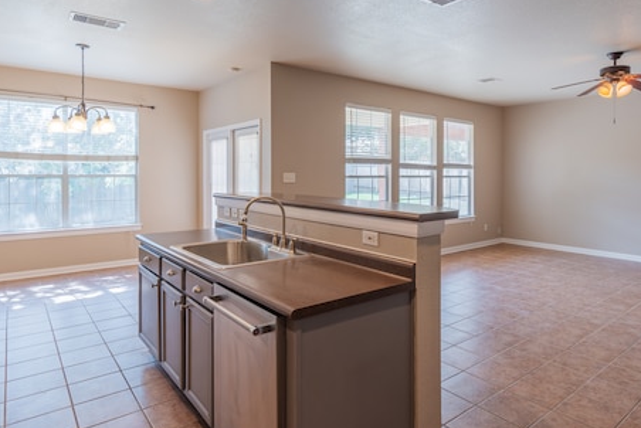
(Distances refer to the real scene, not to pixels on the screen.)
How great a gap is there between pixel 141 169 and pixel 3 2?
3246 mm

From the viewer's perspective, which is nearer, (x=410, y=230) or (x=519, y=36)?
(x=410, y=230)

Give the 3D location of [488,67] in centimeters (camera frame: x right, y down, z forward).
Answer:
(209, -183, 482)

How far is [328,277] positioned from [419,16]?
246 centimetres

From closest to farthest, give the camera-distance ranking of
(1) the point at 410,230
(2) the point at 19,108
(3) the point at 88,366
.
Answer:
(1) the point at 410,230
(3) the point at 88,366
(2) the point at 19,108

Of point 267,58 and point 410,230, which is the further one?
point 267,58

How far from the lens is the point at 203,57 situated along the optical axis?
4.65 m

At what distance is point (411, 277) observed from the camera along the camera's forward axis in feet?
6.06

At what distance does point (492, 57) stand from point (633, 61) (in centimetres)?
170

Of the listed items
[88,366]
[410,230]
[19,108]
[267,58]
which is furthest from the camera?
[19,108]

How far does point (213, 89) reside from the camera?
631 cm

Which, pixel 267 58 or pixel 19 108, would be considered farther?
pixel 19 108

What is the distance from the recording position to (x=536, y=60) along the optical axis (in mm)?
4458

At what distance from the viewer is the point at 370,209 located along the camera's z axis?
79.8 inches

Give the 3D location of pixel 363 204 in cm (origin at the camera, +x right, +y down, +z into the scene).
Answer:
(25, -6, 226)

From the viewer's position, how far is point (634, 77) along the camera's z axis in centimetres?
383

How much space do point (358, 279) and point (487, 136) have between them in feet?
21.9

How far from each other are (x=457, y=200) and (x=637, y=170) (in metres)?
2.84

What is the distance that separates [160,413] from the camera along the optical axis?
103 inches

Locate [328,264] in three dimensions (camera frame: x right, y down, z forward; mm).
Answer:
(51, 259, 2209)

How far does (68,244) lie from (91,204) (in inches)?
23.2

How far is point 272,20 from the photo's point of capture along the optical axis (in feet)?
11.3

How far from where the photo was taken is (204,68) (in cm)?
518
